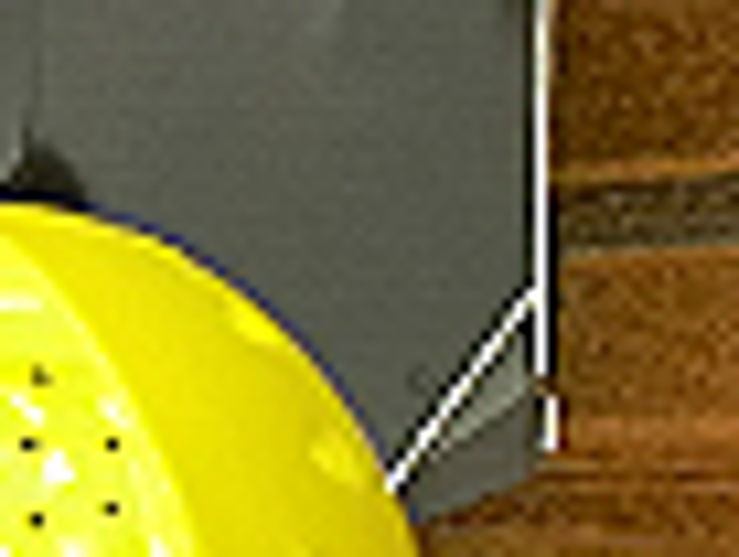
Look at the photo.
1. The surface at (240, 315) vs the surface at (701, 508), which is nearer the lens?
That's the surface at (240, 315).
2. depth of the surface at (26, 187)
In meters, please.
0.427 m from the camera.
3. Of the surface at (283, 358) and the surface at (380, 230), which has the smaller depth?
It's the surface at (283, 358).
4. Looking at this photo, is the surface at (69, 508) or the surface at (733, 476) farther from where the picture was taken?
The surface at (733, 476), I'd say.
